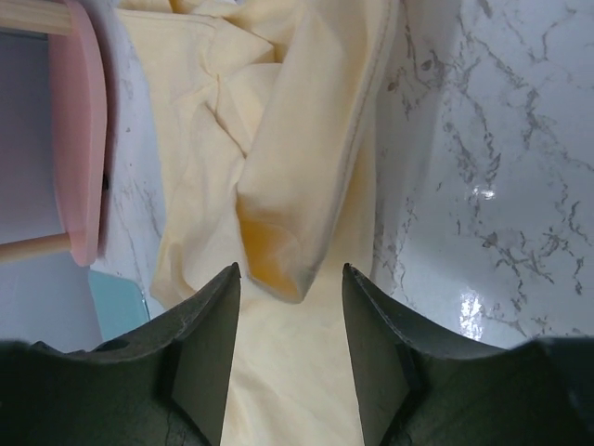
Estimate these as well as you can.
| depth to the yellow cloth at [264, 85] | 17.8 cm |
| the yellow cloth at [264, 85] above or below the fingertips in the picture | Above |
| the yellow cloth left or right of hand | Left |
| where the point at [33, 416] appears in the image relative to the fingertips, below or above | Below |
